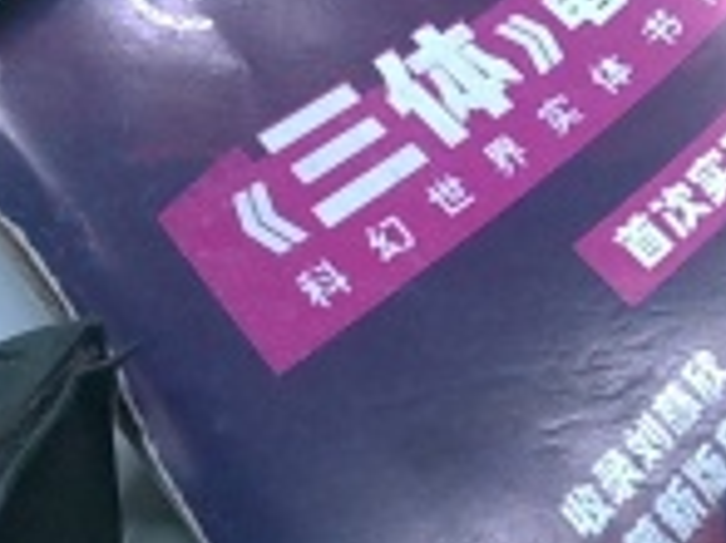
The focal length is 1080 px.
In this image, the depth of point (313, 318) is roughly 10 cm.
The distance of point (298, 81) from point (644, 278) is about 5 cm.
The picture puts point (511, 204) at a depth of 12 cm.
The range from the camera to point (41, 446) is 8 cm.
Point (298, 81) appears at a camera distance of 13 cm.
